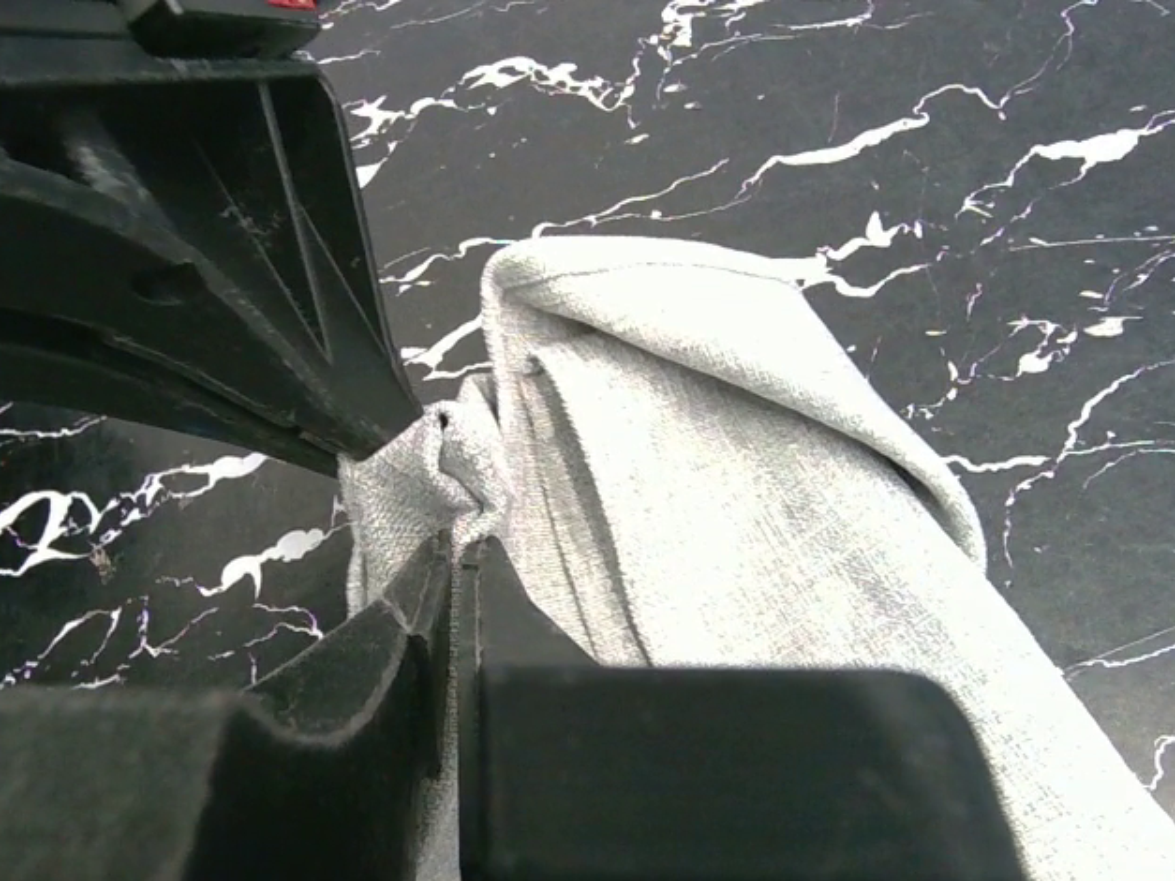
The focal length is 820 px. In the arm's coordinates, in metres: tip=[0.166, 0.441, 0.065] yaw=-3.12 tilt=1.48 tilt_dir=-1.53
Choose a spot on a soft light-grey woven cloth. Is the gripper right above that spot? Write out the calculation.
Soft light-grey woven cloth: pixel (731, 516)
Spot straight below the gripper: (501, 650)
Gap right in the image ≈ 0.054 m
Gap up in the image ≈ 0.022 m
Image right, in the arm's axes = (cos(yaw), sin(yaw)) = (cos(-3.12), sin(-3.12)) = (-1.000, -0.022)
Image up, in the arm's axes = (-sin(yaw), cos(yaw)) = (0.022, -1.000)
Move = gap right × image right + gap up × image up = 0.054 × (-1.000, -0.022) + 0.022 × (0.022, -1.000) = (-0.054, -0.023) m
Target = tip + move = (0.166, 0.441) + (-0.054, -0.023) = (0.112, 0.418) m
Distance to move = √((-0.054)² + (-0.023)²) = 0.059 m
Lined up (within 0.02 m)? 0.059 ≥ 0.02, so no
